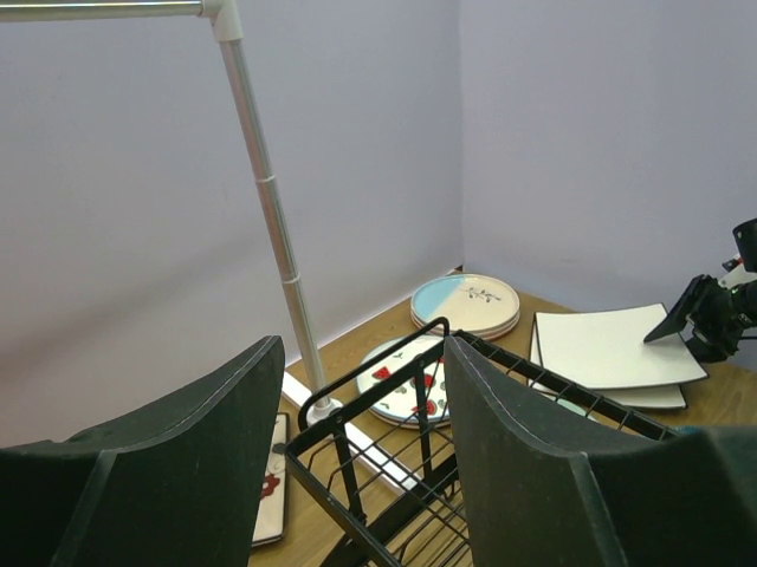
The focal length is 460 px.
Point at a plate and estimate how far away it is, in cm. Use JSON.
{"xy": [479, 304], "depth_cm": 89.8}
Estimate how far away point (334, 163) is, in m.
0.785
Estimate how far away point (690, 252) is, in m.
0.762
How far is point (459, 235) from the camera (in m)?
1.088
